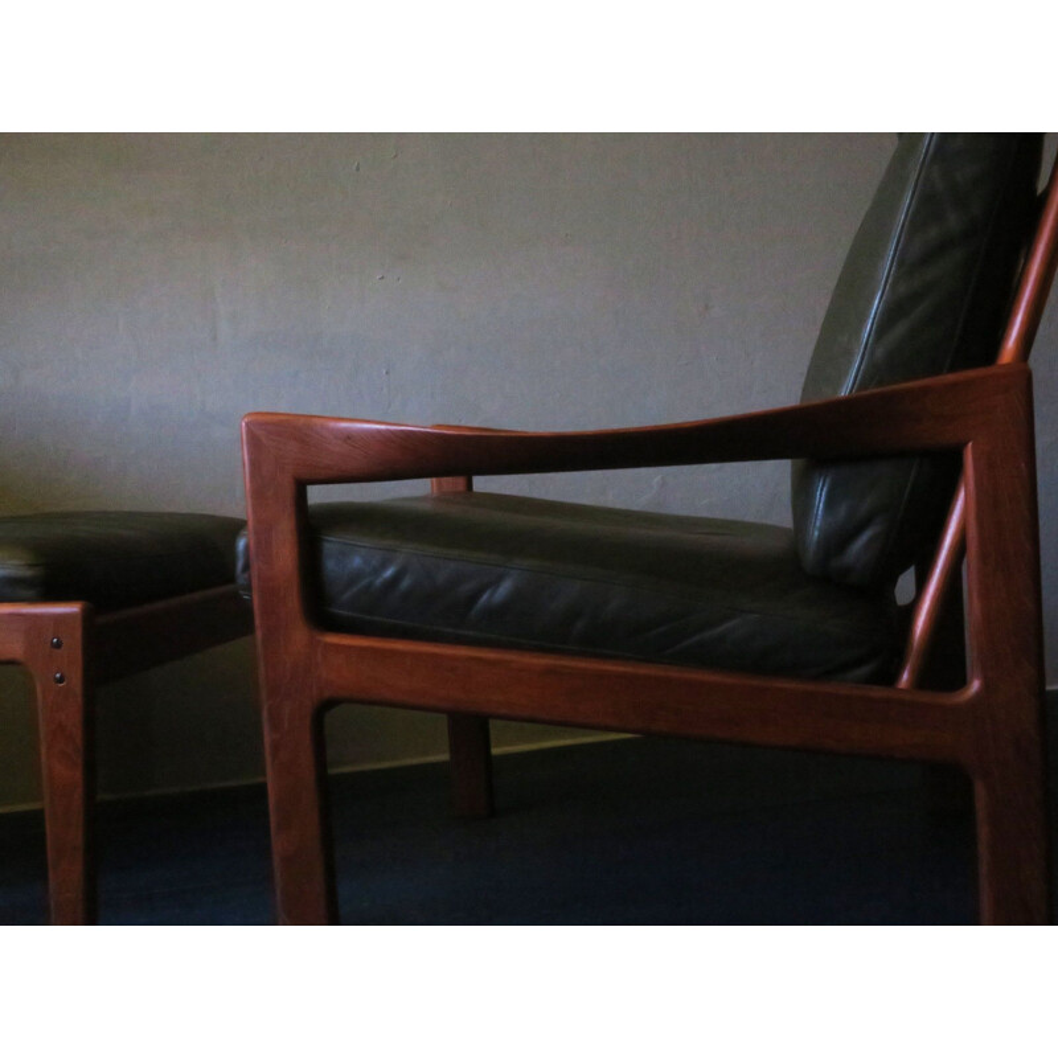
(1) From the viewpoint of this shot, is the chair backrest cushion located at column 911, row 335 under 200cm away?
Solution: Yes
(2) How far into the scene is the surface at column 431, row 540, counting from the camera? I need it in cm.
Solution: 139.3cm
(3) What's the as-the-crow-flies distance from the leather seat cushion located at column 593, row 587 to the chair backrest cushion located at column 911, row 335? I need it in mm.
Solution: 333mm
